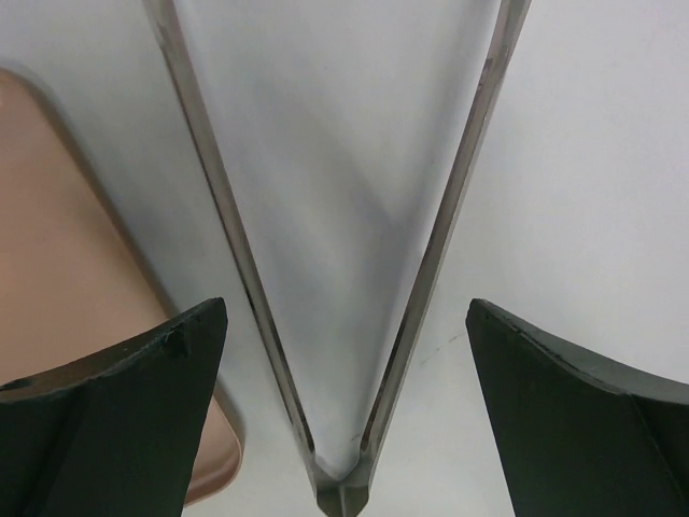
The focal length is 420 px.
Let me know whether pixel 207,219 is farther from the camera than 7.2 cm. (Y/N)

Y

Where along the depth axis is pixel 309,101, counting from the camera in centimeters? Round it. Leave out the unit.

15

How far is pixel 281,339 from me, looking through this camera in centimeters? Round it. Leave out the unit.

17

